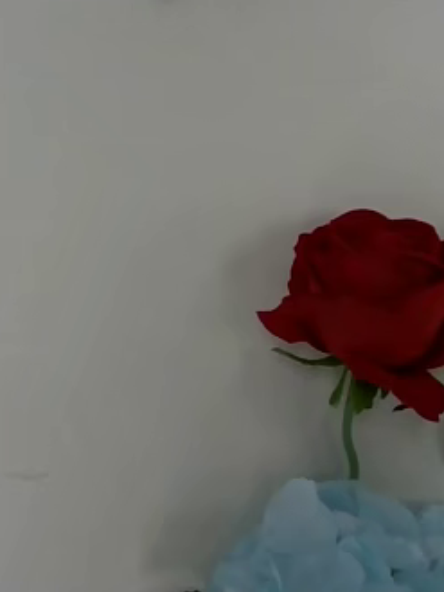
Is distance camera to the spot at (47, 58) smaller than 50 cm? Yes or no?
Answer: yes
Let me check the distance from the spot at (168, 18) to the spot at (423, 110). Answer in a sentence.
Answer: That's roughly 13.0 cm.
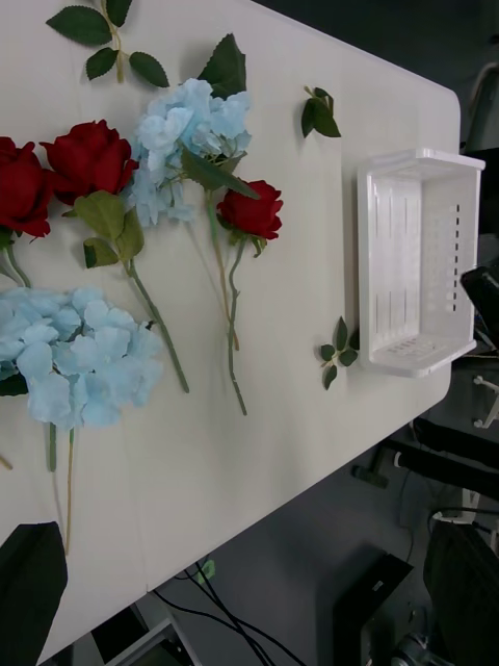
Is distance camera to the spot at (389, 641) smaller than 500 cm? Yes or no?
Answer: yes
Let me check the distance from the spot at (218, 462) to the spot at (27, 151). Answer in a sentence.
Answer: That's roughly 43.0 cm.
